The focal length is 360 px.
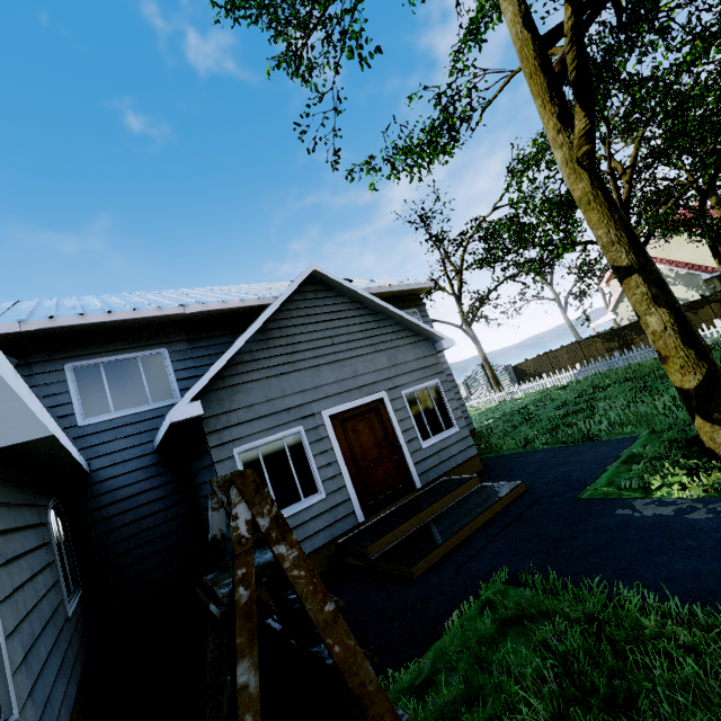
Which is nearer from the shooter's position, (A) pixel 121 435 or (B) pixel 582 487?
(B) pixel 582 487

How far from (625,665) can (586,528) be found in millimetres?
2202

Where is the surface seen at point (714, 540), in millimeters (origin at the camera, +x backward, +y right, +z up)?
(-3557, 3496, -1773)

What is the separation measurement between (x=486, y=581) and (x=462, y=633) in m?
0.85

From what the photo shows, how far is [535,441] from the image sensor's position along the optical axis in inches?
383

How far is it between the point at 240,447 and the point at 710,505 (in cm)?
641

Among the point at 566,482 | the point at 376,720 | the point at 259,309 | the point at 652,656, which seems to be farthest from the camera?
the point at 259,309

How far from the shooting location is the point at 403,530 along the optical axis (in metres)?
6.23

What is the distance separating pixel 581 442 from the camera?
839cm

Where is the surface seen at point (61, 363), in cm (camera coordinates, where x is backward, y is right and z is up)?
(-770, -639, -6)

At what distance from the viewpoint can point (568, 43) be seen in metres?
5.07

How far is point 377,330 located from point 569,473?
4919mm

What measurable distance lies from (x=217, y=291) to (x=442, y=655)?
1200 centimetres

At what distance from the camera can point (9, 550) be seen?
3182 millimetres

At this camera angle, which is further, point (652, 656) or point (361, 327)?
point (361, 327)

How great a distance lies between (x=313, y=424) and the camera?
277 inches

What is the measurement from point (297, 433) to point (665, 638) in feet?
17.9

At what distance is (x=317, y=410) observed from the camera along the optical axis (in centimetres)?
717

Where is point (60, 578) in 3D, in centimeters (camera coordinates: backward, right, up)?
(-491, -409, -297)

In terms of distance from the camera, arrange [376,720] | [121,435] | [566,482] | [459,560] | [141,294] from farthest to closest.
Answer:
[141,294] > [121,435] > [566,482] > [459,560] > [376,720]

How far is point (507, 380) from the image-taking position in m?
36.4

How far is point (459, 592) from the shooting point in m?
4.23
